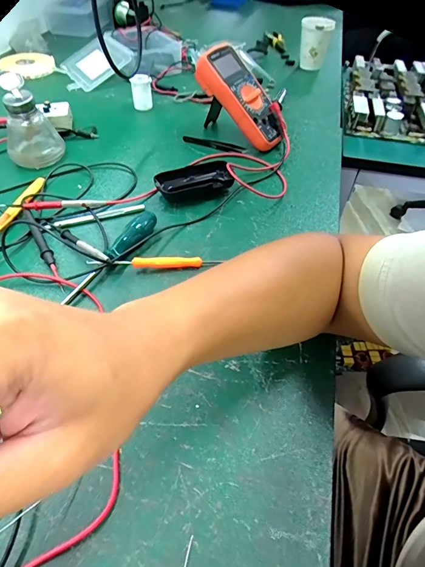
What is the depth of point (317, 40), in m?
0.775
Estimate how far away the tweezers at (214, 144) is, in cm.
60.8
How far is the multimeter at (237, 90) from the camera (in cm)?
59.1
